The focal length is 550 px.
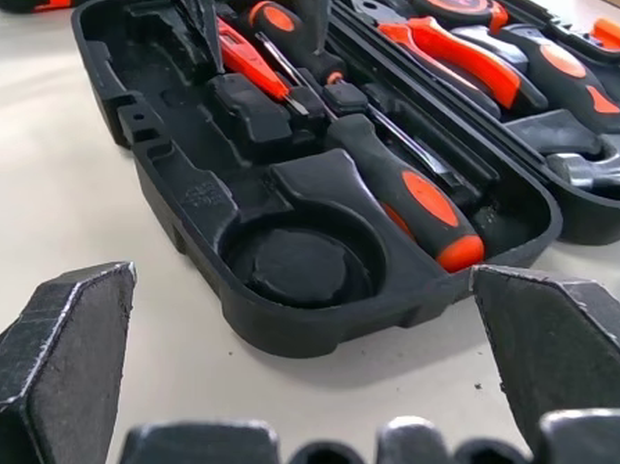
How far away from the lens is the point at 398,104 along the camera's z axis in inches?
10.97

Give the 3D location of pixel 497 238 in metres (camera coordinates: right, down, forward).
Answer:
(0.076, 0.003, 0.229)

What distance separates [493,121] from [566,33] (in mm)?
141

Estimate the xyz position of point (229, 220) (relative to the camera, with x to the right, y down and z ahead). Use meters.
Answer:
(-0.029, -0.004, 0.197)

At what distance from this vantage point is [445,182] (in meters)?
0.242

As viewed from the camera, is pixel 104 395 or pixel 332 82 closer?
pixel 104 395

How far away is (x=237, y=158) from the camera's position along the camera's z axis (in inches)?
9.86

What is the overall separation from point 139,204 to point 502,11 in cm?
28.3

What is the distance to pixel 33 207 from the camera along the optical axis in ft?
0.743

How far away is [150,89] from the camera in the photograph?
0.939ft

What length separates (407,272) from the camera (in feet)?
0.619

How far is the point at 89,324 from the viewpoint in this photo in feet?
0.244

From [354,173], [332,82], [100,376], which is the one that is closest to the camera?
[100,376]

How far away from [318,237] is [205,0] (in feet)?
0.462

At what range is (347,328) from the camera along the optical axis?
0.171 metres

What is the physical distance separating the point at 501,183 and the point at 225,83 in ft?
0.439

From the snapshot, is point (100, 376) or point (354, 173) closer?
point (100, 376)

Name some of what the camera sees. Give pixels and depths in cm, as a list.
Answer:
- orange-and-black-handled screwdriver (412, 193): 21.8 cm
